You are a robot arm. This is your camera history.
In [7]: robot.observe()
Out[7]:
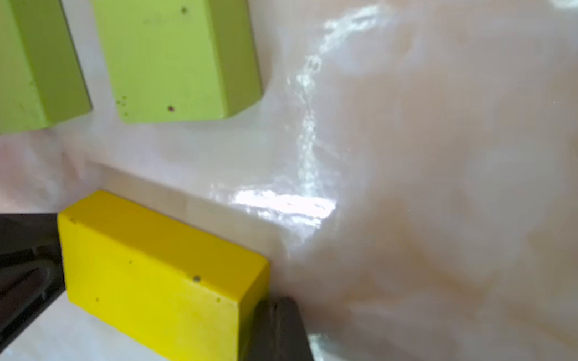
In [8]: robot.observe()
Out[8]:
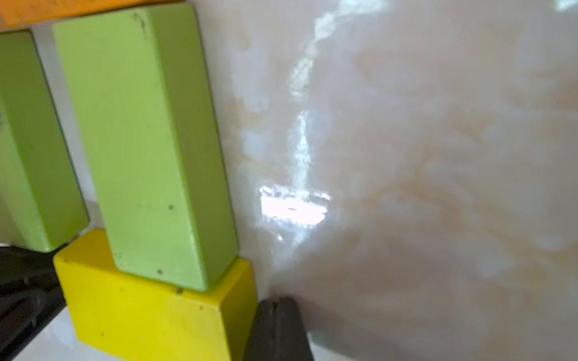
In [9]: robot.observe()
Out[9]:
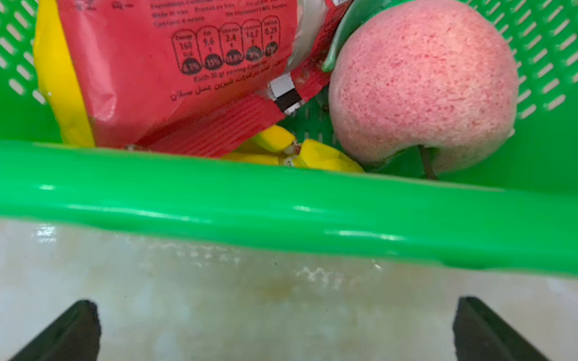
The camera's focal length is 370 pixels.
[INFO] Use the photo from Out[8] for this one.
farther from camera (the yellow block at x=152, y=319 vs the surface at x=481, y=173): yellow block at x=152, y=319
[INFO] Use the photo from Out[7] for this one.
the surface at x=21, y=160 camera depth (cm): 13
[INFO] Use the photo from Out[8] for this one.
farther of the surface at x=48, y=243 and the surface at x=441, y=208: surface at x=48, y=243
